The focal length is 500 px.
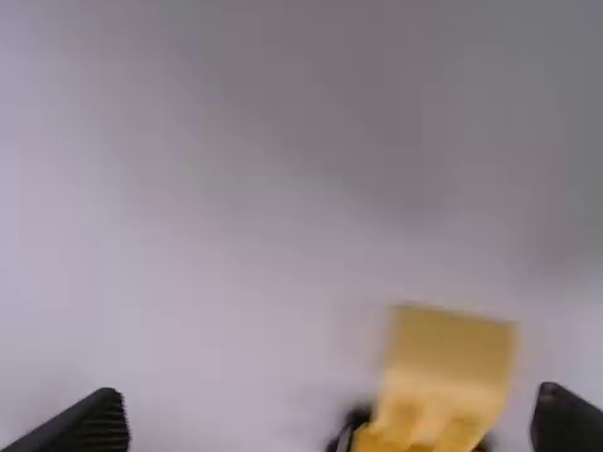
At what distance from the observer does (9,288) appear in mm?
189

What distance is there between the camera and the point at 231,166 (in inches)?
4.28

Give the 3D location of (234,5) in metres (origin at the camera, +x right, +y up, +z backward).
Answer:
(-0.011, 0.035, -0.080)

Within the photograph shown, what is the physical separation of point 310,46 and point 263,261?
0.07m

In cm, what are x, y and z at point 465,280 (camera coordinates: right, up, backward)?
(4.0, -1.3, -11.8)

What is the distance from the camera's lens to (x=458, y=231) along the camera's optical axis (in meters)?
0.11

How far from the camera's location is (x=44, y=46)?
97 mm

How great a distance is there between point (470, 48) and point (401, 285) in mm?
66

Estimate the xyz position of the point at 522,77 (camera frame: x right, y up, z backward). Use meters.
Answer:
(0.035, 0.024, -0.077)

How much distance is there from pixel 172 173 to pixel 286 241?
32mm

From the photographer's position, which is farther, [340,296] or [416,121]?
[340,296]

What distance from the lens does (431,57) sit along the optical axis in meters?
0.08

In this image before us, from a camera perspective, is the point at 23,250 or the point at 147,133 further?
the point at 23,250

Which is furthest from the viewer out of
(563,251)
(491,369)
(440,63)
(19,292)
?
(19,292)

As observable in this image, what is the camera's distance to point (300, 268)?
13.1 cm

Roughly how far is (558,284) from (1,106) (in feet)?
0.43

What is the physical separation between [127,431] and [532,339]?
0.335 feet

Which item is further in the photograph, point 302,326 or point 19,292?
point 19,292

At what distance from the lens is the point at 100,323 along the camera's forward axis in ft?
0.63

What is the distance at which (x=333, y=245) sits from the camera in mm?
121

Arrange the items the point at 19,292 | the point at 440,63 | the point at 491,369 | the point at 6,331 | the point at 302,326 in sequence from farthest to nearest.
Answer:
the point at 6,331, the point at 19,292, the point at 302,326, the point at 491,369, the point at 440,63

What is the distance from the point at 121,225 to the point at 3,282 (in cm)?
8.1

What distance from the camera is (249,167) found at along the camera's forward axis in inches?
4.24
